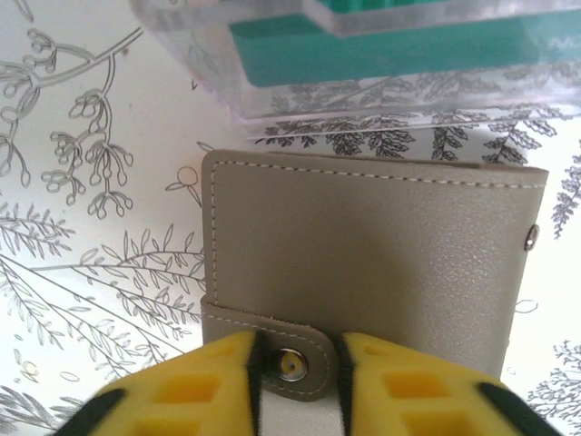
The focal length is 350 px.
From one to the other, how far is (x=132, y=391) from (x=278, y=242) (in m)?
0.041

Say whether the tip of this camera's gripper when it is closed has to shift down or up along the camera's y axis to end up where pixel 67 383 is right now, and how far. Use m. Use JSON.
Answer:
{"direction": "down", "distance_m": 0.029}

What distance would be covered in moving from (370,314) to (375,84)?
55 mm

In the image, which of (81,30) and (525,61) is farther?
(81,30)

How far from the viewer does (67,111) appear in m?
0.103

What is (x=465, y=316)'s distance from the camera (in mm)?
78

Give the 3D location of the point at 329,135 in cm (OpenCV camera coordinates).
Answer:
(0.9, -2.2, 9.4)

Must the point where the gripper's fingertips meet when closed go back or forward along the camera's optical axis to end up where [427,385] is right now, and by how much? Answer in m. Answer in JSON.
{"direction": "back", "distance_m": 0.025}

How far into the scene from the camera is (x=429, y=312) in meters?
0.079

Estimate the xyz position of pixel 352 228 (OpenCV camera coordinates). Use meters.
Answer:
(0.013, 0.002, 0.078)

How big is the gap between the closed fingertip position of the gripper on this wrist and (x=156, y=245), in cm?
5.5

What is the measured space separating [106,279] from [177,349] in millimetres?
34

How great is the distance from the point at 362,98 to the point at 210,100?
4.1 centimetres

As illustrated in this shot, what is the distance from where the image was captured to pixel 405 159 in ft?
0.281

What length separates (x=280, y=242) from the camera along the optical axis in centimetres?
8.3

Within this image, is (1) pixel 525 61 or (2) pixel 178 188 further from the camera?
(2) pixel 178 188

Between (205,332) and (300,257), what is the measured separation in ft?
0.116

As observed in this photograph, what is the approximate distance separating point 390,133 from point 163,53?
0.064 m

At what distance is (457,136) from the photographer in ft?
0.292

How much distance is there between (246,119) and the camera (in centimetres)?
9.6

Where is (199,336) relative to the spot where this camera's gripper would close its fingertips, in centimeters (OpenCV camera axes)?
(-3.4, 0.5, 2.5)

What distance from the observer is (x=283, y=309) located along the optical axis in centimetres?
8.8

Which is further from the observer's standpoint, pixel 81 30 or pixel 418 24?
pixel 81 30

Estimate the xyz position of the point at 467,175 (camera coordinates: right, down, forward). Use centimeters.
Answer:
(3.5, -0.9, 7.0)

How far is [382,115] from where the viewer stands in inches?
3.53
